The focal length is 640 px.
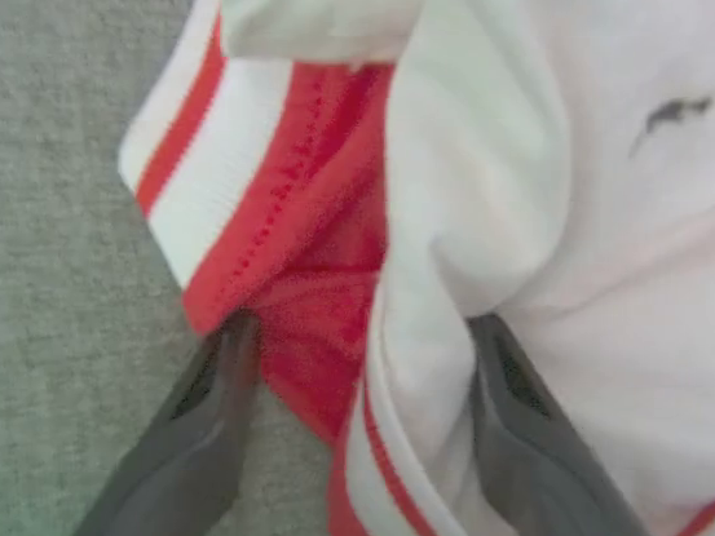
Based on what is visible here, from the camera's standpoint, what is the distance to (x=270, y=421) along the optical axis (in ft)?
0.316

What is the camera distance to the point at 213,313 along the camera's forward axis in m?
0.092

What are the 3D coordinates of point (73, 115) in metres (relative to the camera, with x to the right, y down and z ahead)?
(-0.041, -0.022, 0.092)

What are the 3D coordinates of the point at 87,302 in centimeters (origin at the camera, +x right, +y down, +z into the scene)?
(-3.7, 0.5, 9.0)

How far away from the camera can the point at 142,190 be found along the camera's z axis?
0.093m

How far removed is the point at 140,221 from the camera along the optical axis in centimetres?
9.3

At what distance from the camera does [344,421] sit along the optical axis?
9.4 cm

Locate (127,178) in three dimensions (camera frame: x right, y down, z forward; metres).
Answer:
(-0.033, -0.013, 0.093)

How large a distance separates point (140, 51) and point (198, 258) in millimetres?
33

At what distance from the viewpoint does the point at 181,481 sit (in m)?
0.073

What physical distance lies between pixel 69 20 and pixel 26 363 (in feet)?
0.164

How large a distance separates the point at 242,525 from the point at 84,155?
0.057 meters

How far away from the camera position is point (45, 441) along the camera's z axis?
0.088 meters

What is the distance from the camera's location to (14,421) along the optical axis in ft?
0.284

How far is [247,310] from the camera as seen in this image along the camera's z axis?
0.312ft
